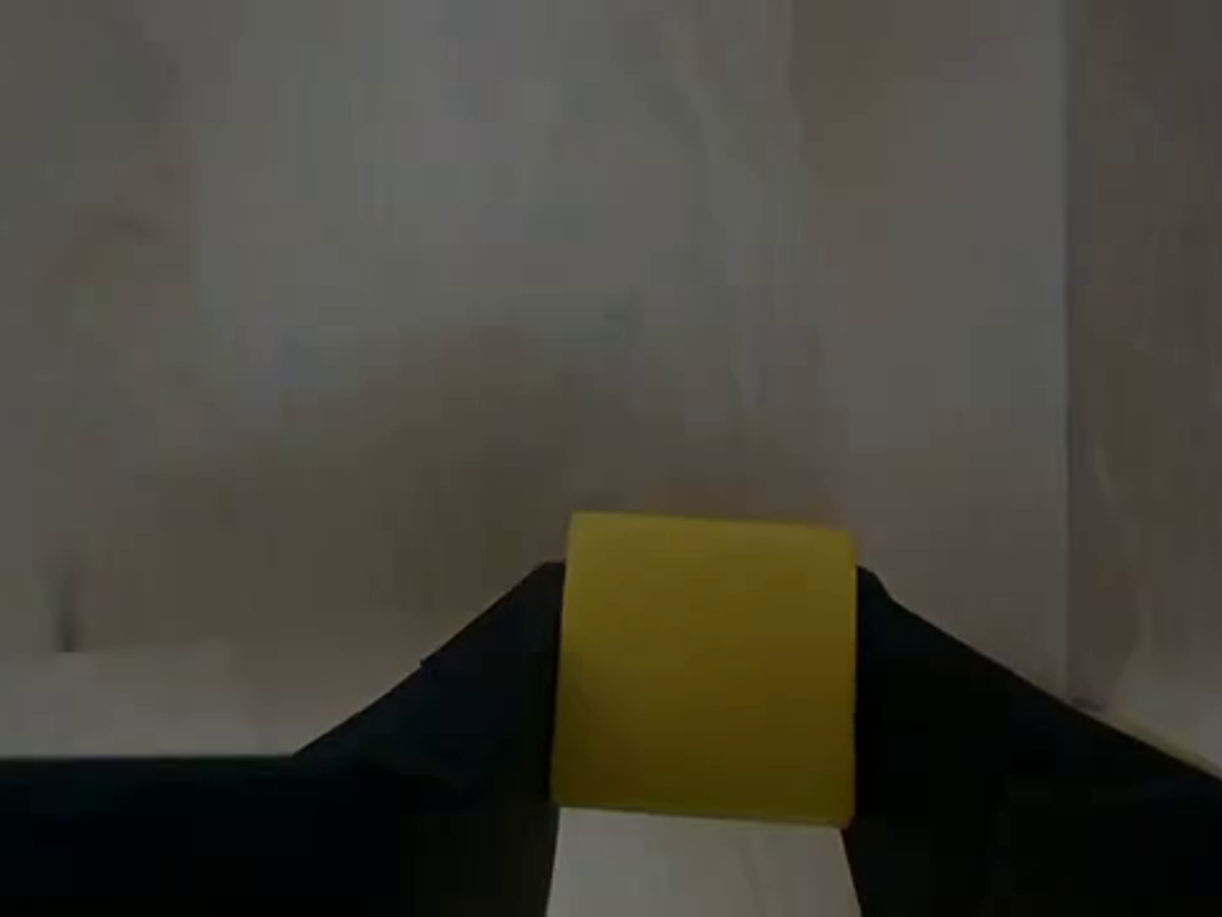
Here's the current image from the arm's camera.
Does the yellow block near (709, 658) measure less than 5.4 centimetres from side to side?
Yes.
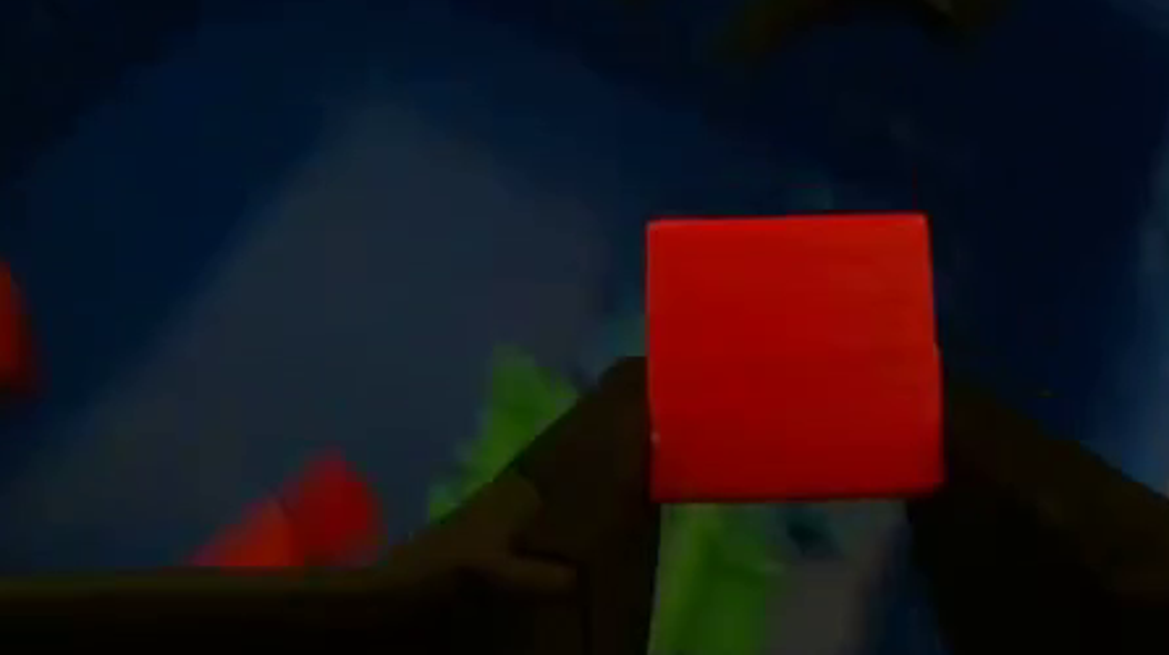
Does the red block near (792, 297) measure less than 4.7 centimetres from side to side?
Yes.
